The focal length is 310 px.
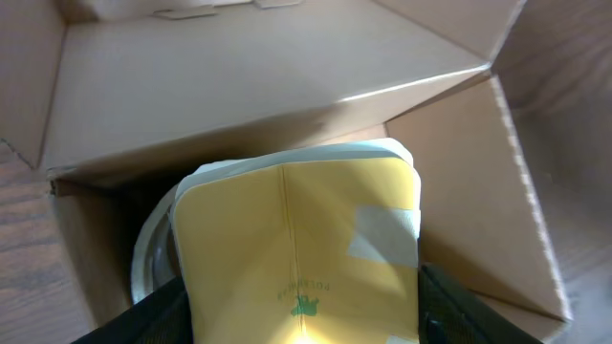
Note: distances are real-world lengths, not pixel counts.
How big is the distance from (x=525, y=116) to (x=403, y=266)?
1.000ft

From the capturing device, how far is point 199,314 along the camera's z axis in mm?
74

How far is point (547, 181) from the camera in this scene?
0.986 feet

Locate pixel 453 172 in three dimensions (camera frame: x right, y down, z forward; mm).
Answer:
(93, 0, 199)

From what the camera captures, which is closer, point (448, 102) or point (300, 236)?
point (300, 236)

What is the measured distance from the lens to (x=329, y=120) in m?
0.163

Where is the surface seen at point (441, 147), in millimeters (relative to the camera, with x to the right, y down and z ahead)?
(87, -16, 202)

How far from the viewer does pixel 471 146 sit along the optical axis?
7.11 inches

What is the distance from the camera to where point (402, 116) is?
0.223 meters

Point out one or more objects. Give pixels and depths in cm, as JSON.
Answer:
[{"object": "yellow packet", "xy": [297, 249], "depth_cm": 8.3}]

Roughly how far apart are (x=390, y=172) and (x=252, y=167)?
0.111ft

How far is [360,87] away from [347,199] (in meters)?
0.076

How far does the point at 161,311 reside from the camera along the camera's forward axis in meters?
0.066

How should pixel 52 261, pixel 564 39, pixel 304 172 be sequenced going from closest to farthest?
1. pixel 304 172
2. pixel 52 261
3. pixel 564 39

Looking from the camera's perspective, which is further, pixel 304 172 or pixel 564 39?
pixel 564 39

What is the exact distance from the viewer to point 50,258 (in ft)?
0.578

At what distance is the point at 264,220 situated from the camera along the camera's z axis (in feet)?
0.258

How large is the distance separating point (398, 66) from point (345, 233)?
103 mm
